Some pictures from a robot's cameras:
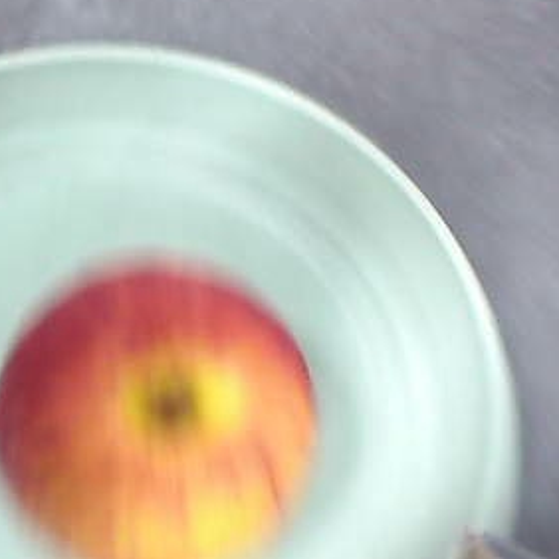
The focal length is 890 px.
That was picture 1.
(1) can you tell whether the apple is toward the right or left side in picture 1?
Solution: Left
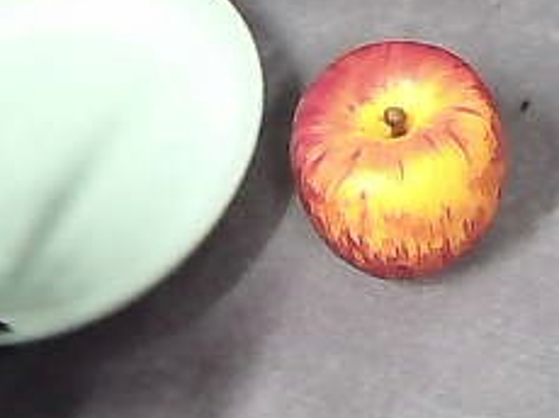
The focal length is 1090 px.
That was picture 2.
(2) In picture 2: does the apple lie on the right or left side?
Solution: Right
